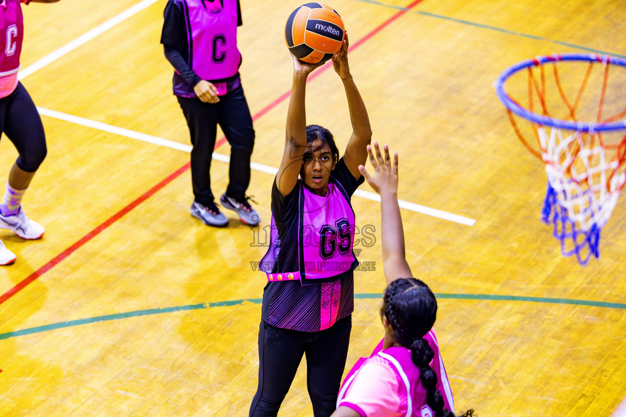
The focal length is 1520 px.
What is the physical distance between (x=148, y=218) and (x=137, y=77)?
4.16 m

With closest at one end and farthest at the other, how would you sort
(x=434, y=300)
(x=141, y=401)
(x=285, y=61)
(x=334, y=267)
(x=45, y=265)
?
(x=434, y=300)
(x=334, y=267)
(x=141, y=401)
(x=45, y=265)
(x=285, y=61)

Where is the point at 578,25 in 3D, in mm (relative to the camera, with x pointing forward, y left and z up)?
(18000, -3150, 2169)

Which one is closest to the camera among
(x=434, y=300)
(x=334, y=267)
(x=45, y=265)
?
(x=434, y=300)

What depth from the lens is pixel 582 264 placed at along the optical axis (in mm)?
11328

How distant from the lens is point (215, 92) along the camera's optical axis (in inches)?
448

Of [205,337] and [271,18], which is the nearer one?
[205,337]

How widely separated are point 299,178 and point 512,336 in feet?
11.5

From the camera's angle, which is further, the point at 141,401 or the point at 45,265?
the point at 45,265

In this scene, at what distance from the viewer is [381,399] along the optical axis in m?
5.05

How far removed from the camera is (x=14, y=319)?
10.4 metres

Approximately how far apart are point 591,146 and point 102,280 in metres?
4.58

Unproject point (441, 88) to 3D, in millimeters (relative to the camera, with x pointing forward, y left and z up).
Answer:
(15664, -1328, 1239)

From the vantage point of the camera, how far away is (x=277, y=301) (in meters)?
7.09

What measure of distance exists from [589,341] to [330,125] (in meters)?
5.13

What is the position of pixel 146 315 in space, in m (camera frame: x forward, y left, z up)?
(10.52, 1.15, -0.74)

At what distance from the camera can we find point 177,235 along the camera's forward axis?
1212 centimetres

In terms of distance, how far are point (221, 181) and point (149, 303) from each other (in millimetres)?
2792

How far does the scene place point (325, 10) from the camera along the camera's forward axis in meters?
8.09

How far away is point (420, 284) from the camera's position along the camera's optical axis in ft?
18.0

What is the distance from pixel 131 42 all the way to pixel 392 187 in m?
12.0

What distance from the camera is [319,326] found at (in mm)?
7074

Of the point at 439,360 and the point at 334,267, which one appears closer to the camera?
the point at 439,360
